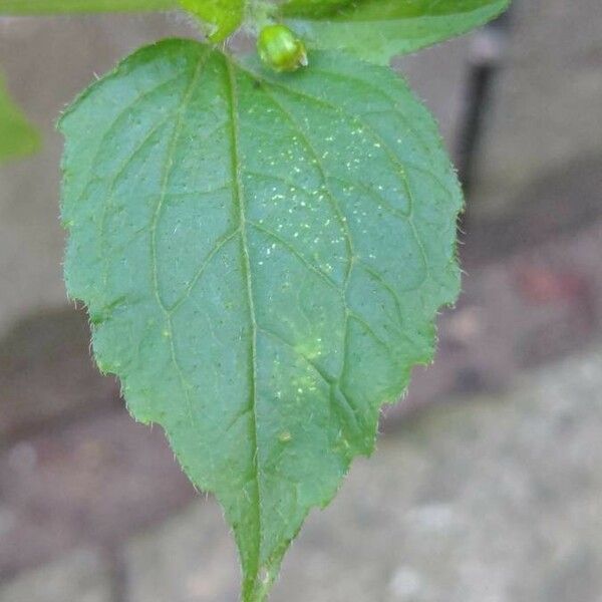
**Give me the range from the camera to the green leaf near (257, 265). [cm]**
12.7 cm

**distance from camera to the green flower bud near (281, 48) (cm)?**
13.2 cm

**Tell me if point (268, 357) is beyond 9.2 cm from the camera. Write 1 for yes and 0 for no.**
1

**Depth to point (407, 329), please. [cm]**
12.6 cm

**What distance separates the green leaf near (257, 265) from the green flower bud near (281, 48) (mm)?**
19 mm

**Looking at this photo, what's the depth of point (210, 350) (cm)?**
12.5 cm

